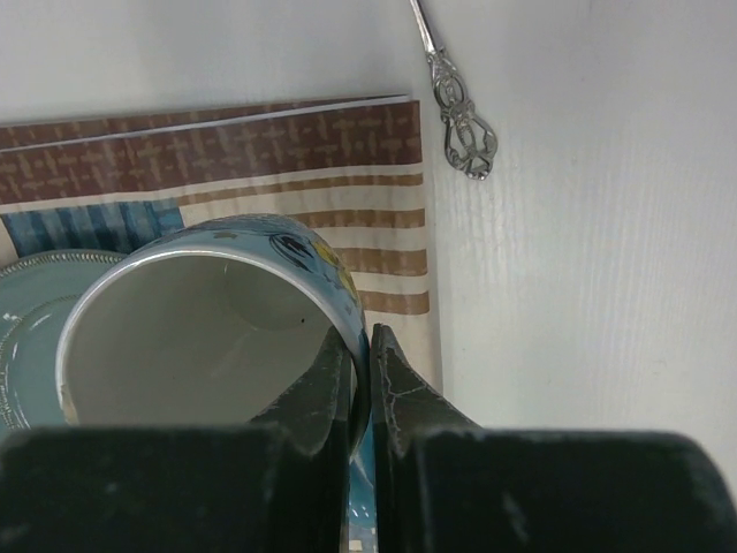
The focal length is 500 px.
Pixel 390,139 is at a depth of 238 mm.
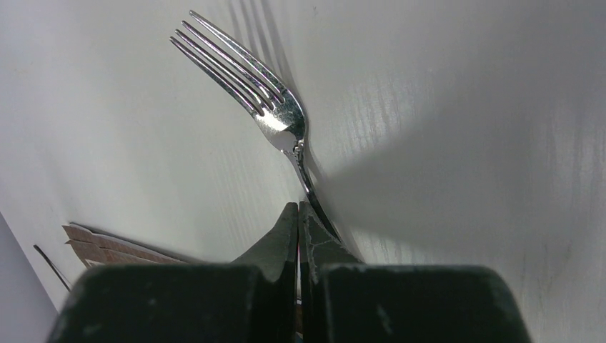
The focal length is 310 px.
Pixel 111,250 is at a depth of 322 mm.
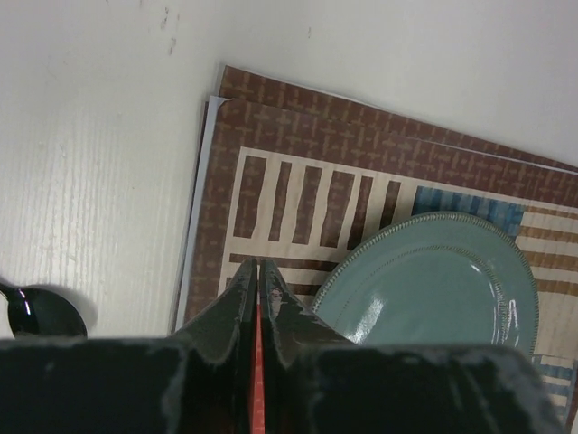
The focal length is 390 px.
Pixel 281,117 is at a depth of 256 mm.
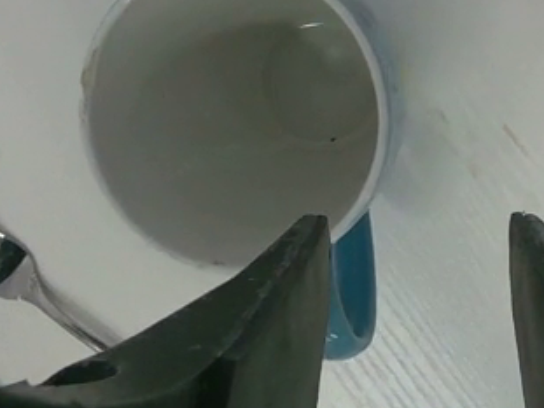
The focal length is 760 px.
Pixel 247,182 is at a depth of 242 mm.
